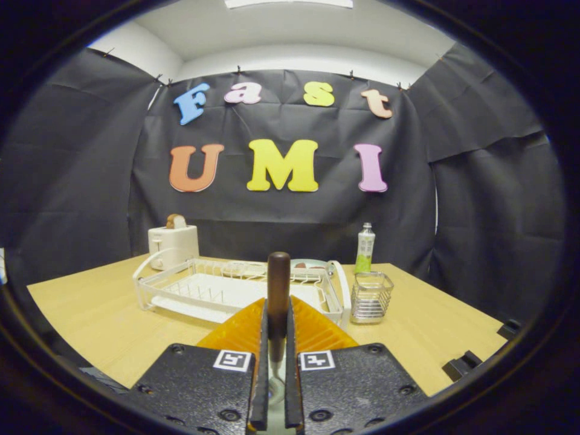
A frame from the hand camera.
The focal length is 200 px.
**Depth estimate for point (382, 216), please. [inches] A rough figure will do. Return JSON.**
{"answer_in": 37}

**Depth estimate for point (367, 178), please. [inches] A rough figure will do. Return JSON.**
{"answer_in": 37}

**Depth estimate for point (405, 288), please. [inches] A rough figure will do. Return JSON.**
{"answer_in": 18}

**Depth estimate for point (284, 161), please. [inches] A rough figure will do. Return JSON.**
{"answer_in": 37}

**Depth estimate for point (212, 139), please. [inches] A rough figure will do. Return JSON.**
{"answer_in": 36}

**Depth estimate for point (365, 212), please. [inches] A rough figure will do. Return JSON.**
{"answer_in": 37}

